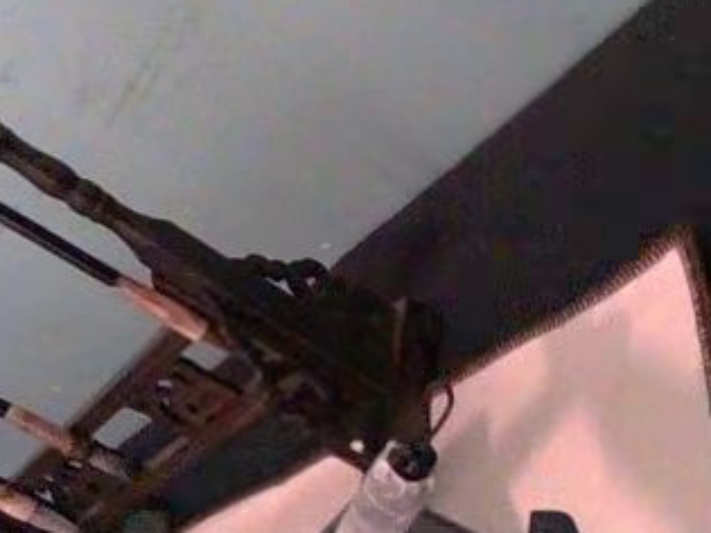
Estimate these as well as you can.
From where this photo was taken, how far away is the point at column 660, row 482? Measure in inches. Number only. 9.9
I want to know how far the point at column 308, row 249 is from the camera. Measure in inches. Number only. 21.7
How much further from the lens than the point at column 355, row 339 is the point at column 7, row 452? Measure in inches. Number only. 17.3
How far does the point at column 118, row 439 lie from the point of view of this shot? Measure in inches. Number only. 29.4
Compute the depth of the point at column 427, row 479 in camera coordinates. Measure in inches. Number only. 7.7
The point at column 468, row 23 is less than 35 inches from camera, true? Yes.
